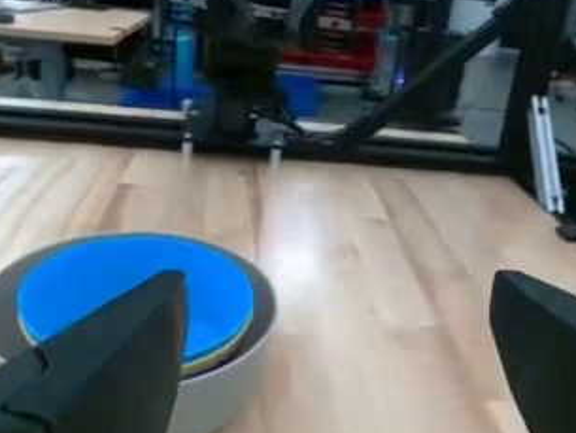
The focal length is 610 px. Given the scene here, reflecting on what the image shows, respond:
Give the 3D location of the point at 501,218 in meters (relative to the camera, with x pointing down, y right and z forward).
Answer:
(0.002, 0.232, 0.664)

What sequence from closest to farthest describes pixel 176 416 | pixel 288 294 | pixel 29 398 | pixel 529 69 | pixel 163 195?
1. pixel 29 398
2. pixel 176 416
3. pixel 288 294
4. pixel 163 195
5. pixel 529 69

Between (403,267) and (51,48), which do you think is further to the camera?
(51,48)

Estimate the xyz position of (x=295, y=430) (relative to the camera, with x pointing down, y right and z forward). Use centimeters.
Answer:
(11.4, 0.4, 33.1)

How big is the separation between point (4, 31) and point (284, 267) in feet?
5.989

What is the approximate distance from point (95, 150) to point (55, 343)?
2.224 feet

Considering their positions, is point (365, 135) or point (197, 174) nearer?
point (197, 174)

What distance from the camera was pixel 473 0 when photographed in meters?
3.633

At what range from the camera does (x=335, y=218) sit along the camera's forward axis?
61.4 cm

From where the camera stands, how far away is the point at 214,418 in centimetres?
30.7

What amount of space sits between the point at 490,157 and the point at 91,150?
1.652ft

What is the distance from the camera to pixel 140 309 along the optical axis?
0.088 metres

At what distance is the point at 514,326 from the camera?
3.88 inches

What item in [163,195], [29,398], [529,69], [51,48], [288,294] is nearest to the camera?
[29,398]

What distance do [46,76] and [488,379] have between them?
7.806ft

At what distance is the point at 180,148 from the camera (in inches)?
29.67

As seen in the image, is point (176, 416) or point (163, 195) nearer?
point (176, 416)

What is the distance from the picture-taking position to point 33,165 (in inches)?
25.79

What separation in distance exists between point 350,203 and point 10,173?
0.355 m

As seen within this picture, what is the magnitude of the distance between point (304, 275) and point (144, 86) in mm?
2121

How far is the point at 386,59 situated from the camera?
3.976 metres

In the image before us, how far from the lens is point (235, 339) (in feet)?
0.997

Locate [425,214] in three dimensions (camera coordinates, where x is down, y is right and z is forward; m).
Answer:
(-0.002, 0.145, 0.645)
